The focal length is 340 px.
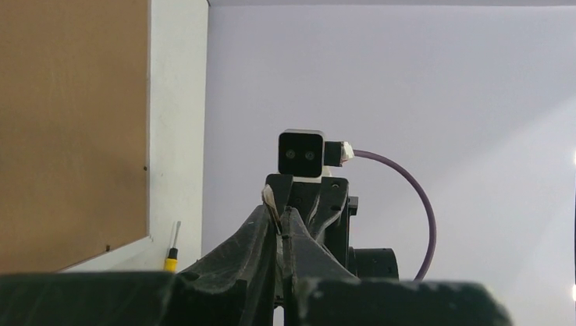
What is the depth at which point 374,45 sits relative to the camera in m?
0.83

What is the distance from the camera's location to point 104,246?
34.5 cm

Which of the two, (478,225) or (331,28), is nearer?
(478,225)

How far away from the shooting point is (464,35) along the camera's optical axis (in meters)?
0.81

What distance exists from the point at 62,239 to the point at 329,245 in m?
0.23

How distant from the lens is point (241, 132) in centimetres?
81.9

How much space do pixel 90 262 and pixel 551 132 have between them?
3.105ft

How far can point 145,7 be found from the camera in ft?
1.44

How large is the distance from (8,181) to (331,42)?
2.424ft

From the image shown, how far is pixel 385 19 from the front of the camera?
2.734 ft

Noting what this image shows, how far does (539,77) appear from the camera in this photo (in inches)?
31.18

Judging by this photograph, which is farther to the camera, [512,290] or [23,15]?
[512,290]

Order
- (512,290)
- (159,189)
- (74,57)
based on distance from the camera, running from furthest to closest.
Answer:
(512,290) > (159,189) > (74,57)

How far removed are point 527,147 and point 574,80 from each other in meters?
0.19

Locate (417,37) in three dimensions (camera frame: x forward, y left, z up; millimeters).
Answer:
(822, -315, 303)

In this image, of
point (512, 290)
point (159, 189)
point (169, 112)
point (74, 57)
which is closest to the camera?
point (74, 57)

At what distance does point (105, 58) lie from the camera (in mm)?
351

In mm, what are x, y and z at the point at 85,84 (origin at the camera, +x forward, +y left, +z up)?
(319, 190, 74)

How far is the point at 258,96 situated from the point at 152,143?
1.215 feet

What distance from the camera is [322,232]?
9.23 inches

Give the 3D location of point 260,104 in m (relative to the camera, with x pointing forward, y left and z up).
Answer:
(0.826, 0.067, 0.140)

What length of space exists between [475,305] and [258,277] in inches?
2.40
